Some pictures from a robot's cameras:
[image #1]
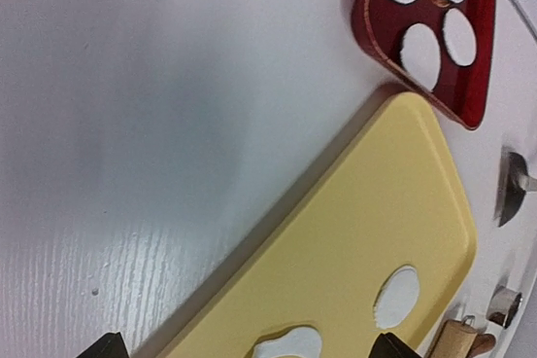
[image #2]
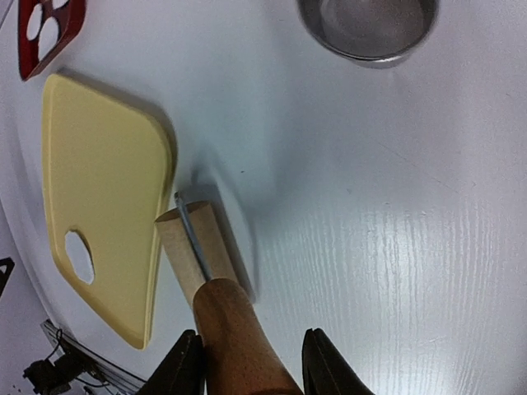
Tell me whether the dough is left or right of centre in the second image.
left
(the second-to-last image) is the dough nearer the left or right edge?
right
